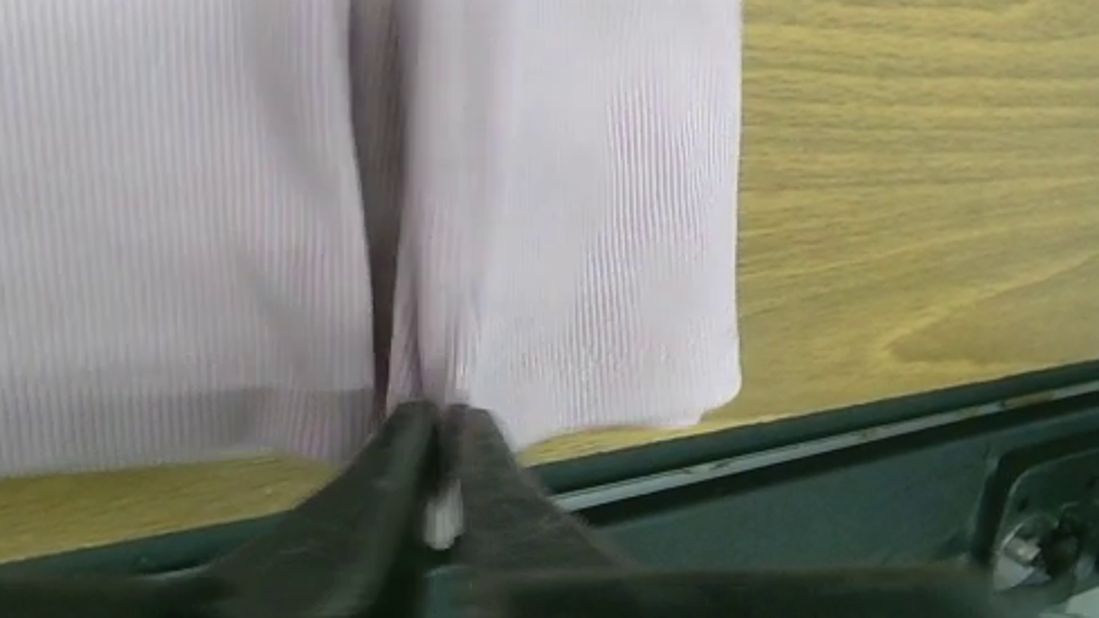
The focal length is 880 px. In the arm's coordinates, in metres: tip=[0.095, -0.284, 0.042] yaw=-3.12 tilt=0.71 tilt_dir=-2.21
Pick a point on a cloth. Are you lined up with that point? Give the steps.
Cloth: pixel (210, 115)
Spot straight below the gripper: (402, 387)
Error right in the image ≈ -0.028 m
Error up in the image ≈ 0.051 m
Image right, in the arm's axes = (cos(yaw), sin(yaw)) = (cos(-3.12), sin(-3.12)) = (-1.000, -0.022)
Image up, in the arm's axes = (-sin(yaw), cos(yaw)) = (0.022, -1.000)
Move = error right × image right + error up × image up = -0.028 × (-1.000, -0.022) + 0.051 × (0.022, -1.000) = (0.029, -0.050) m
Target = tip + move = (0.095, -0.284) + (0.029, -0.050) = (0.124, -0.334) m
Distance to move = √(0.029² + (-0.050)²) = 0.058 m
Lined up (within 0.02 m)? 0.058 ≥ 0.02, so no
